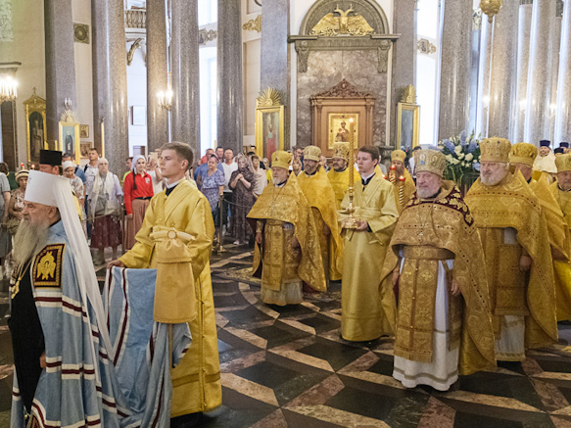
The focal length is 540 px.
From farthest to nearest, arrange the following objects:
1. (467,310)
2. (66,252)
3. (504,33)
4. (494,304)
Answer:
(504,33) > (494,304) > (467,310) > (66,252)

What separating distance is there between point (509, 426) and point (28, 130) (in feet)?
59.1

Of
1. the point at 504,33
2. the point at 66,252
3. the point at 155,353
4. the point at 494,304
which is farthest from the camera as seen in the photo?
the point at 504,33

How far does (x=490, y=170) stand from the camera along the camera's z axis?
521 centimetres

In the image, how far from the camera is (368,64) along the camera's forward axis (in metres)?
13.8

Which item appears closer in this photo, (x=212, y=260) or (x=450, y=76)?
(x=212, y=260)

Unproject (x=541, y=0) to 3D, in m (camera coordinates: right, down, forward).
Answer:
(8.44, -7.12, 19.21)

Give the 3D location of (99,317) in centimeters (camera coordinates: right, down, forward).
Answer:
(-101, 56, 285)

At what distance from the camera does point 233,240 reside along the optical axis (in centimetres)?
1181

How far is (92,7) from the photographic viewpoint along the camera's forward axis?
1855 cm

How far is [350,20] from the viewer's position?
1339 centimetres

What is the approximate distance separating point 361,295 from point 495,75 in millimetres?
14374

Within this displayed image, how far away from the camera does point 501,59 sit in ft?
58.1

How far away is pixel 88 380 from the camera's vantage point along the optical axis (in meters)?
2.76

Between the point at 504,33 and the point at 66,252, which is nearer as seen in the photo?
the point at 66,252

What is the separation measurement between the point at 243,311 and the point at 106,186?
426cm

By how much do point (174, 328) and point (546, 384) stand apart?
3262 millimetres

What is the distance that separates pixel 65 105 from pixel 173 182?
15.4m

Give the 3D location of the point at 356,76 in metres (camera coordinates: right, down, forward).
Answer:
(1.72, -3.39, 13.75)

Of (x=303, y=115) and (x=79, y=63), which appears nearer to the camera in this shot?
(x=303, y=115)

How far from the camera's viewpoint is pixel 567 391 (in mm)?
4646

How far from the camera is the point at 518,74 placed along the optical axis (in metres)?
20.2

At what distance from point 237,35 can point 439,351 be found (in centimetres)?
1163
